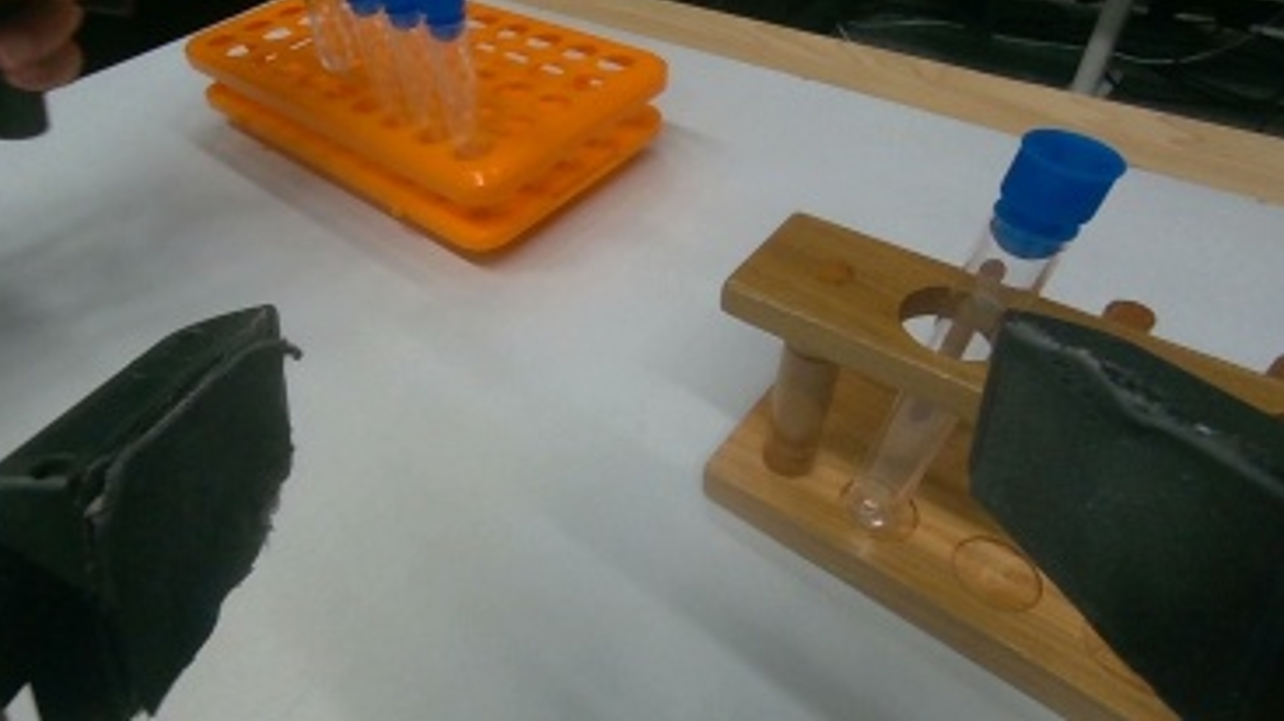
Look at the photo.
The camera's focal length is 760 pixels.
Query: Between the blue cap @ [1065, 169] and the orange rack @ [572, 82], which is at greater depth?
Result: the orange rack
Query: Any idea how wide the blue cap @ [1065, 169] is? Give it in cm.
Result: about 1.5 cm
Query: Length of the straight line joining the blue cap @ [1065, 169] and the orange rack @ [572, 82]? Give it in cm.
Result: about 23.6 cm
